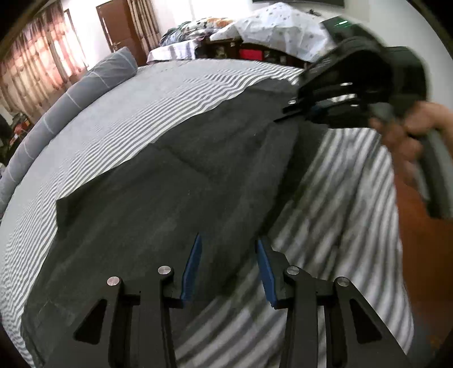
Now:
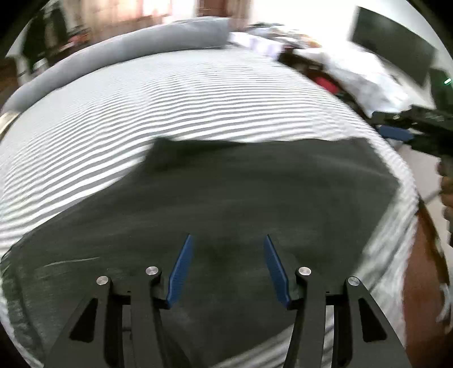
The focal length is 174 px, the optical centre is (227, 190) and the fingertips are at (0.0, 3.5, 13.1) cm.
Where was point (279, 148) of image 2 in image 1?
[147, 151]
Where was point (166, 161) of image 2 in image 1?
[65, 217]
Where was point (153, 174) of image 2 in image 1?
[64, 229]
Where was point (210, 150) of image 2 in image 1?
[90, 189]
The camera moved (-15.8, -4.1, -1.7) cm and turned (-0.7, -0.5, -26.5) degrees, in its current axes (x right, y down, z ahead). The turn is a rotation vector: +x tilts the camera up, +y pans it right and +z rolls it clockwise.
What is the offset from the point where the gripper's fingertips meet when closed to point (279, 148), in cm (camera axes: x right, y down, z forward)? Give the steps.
Same point in image 1: (147, 151)
Lens distortion: too large to triangulate
Depth ≈ 24.7 cm
Right of the camera ≈ 7.8 cm
Down from the camera ≈ -6.3 cm
Offset = (right, down, depth) - fingertips = (7.8, -6.3, 24.7) - (0.0, 3.5, 13.1) = (7.8, -9.8, 11.6) cm
Between the fingers? no
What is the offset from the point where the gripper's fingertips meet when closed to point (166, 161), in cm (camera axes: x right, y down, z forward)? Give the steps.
Same point in image 1: (65, 217)
Lens distortion: too large to triangulate
Depth ≈ 19.3 cm
Right of the camera ≈ -7.2 cm
Down from the camera ≈ -3.5 cm
Offset = (right, down, depth) - fingertips = (-7.2, -3.5, 19.3) - (0.0, 3.5, 13.1) = (-7.2, -7.0, 6.2) cm
Between the fingers? no
